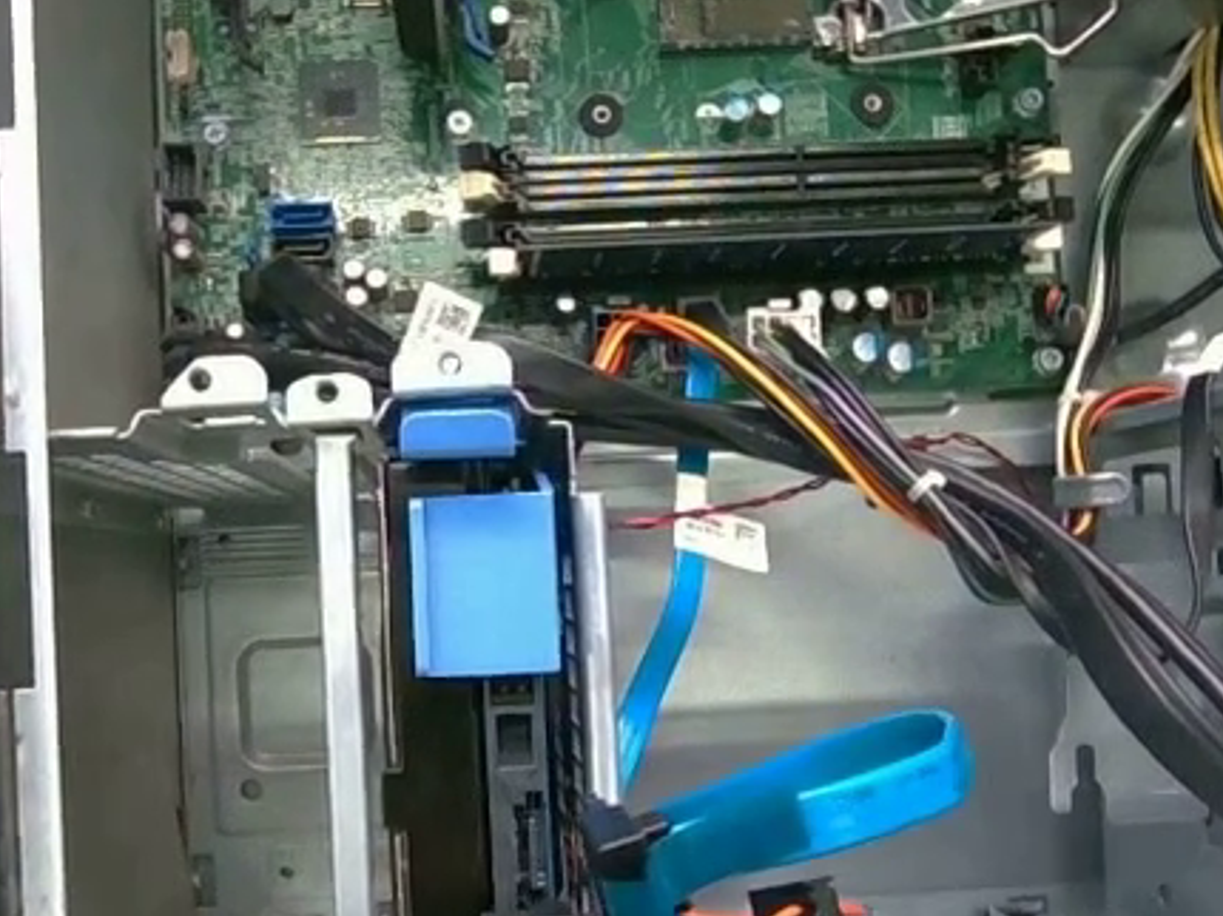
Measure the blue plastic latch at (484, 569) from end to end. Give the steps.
Physical size ≈ 2.6 cm
Edges: (481, 497), (489, 676)
Size in pixels = √((489 - 481)² + (676 - 497)²) = 179 px
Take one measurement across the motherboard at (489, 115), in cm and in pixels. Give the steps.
Physical size ≈ 24.4 cm
Edges: (160, 115), (1050, 115)
Size in pixels = 1050 - 160 = 890 px
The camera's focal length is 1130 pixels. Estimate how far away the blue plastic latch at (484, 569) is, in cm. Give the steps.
Depth = focal length · physical size / size in pixels = 1130 · 2.6 / 179 = 16.4 cm
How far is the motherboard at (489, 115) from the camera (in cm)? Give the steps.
Depth = focal length · physical size / size in pixels = 1130 · 24.4 / 890 = 31.0 cm
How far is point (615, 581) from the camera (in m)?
0.32
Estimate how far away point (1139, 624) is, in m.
0.22
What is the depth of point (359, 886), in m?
0.16
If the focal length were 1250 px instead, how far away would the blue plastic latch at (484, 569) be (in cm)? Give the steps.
Depth = focal length · physical size / size in pixels = 1250 · 2.6 / 179 = 18.2 cm
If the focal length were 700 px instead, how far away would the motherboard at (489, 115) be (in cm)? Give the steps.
Depth = focal length · physical size / size in pixels = 700 · 24.4 / 890 = 19.2 cm
